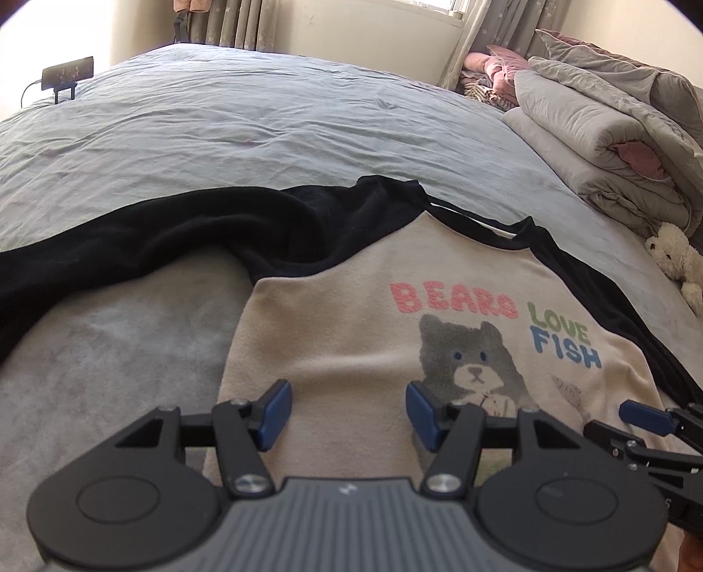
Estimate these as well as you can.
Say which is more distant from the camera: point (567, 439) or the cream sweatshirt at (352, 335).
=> cream sweatshirt at (352, 335)
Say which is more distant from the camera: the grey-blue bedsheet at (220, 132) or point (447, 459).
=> grey-blue bedsheet at (220, 132)
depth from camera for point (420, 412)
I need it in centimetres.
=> 11.8
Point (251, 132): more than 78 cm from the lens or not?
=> no
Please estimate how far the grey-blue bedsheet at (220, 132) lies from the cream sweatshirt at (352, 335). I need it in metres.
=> 0.344
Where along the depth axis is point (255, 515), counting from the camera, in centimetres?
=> 5.0
